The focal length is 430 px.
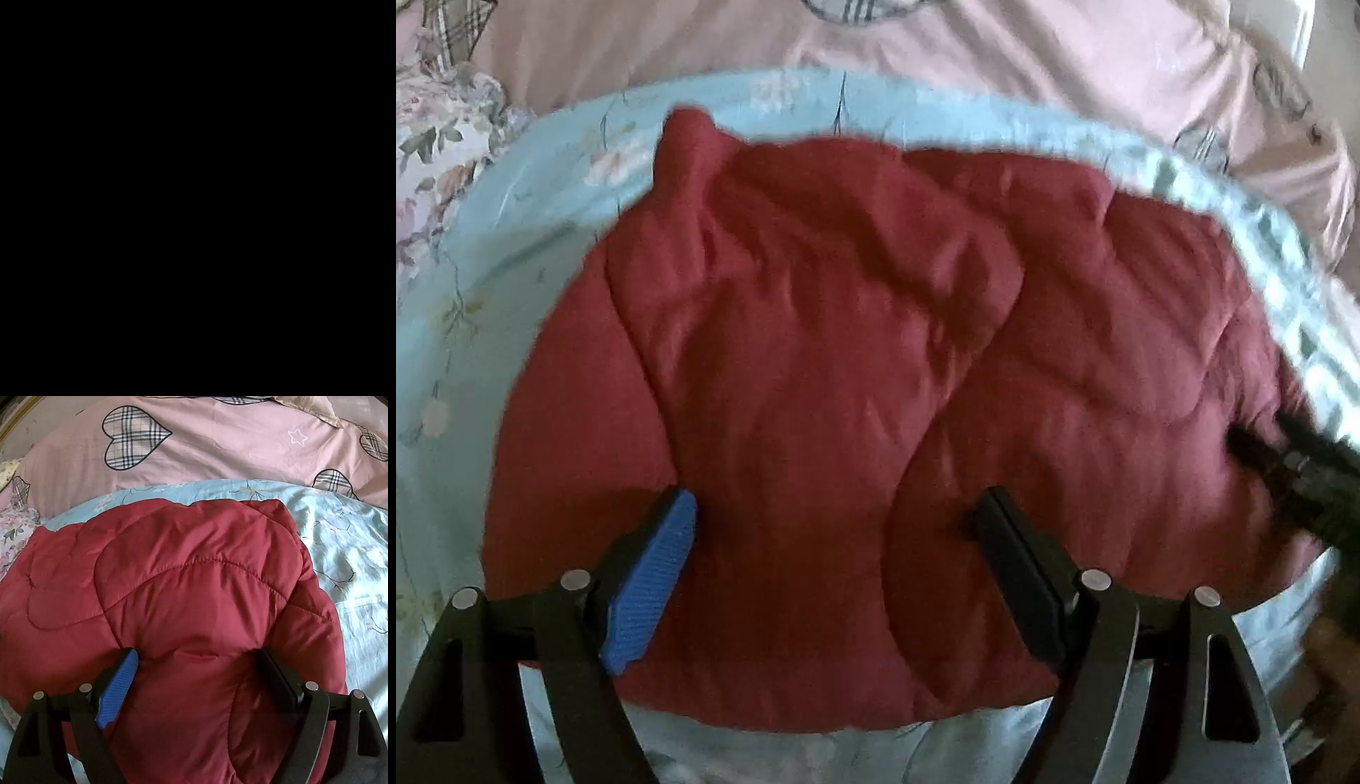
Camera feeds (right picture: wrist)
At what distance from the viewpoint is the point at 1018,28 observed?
35.4 cm

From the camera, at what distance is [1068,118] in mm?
444

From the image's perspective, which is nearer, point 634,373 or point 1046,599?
point 1046,599

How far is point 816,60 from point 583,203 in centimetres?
30.0

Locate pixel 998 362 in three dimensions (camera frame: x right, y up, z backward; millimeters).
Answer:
(42, 10, -147)

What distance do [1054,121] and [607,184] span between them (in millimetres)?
519

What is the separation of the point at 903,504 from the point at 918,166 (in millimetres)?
194

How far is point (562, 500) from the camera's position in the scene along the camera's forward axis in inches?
4.10

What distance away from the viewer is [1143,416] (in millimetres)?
139

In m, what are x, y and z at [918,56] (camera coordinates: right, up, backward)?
(0.058, 0.390, -0.388)

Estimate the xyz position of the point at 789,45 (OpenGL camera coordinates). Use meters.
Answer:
(-0.087, 0.381, -0.355)

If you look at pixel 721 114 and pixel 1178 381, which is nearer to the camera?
pixel 1178 381

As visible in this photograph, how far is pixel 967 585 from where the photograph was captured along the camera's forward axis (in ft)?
0.367

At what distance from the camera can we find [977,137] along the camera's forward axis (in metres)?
0.398

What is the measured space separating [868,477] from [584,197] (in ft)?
1.208

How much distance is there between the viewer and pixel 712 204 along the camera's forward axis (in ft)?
0.565

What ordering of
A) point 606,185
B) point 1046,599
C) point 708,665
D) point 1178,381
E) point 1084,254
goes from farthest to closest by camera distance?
point 606,185, point 1084,254, point 1178,381, point 708,665, point 1046,599

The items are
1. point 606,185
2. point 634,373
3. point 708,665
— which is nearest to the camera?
point 708,665

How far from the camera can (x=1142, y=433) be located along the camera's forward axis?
0.446 ft

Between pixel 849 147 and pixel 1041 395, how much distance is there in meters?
0.166

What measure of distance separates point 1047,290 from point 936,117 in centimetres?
33.9

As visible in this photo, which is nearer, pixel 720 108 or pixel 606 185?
pixel 606 185

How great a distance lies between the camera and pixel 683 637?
97 millimetres
